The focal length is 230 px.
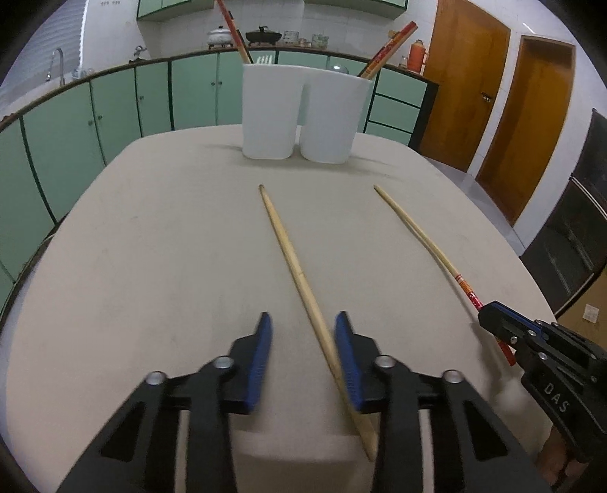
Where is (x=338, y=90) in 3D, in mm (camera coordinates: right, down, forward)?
(39, -189, 211)

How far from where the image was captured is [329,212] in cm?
21.0

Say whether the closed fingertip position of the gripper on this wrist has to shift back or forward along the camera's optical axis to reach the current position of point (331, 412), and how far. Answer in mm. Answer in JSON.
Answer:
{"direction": "back", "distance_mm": 33}

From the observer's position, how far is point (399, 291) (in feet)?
0.517

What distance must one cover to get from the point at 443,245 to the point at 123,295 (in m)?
0.277

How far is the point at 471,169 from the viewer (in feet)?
6.627

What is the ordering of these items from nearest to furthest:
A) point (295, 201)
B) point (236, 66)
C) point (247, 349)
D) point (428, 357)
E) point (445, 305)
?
point (247, 349) → point (428, 357) → point (445, 305) → point (295, 201) → point (236, 66)

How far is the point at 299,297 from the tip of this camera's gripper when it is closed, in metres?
0.018

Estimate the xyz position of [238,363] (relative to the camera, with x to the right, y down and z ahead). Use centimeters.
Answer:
(-2.5, 4.0, 8.1)

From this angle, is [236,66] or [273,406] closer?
[273,406]

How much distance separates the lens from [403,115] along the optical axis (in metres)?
1.393

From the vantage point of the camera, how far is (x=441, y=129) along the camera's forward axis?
182.1cm

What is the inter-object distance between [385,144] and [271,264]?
14.96 inches

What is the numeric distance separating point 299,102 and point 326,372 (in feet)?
0.872

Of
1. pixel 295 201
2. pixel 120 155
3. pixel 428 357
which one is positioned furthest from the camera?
pixel 120 155

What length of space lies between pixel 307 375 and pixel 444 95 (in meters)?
2.588

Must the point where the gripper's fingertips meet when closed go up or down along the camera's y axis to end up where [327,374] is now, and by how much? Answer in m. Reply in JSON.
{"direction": "down", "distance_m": 0.027}

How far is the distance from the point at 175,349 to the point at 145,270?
0.068 m

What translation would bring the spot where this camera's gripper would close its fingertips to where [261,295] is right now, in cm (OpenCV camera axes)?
(-2.6, -1.2, 1.1)

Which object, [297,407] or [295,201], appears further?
[295,201]

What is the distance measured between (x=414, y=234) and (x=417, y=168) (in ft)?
0.666

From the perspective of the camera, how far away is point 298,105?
228mm

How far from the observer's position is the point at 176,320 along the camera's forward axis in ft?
0.394

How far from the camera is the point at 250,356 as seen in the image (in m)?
0.085

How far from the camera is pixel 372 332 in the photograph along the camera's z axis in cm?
13.3

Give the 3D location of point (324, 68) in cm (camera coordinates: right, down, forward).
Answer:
(14.4, -134.1, 122.8)

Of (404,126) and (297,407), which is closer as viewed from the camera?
(297,407)
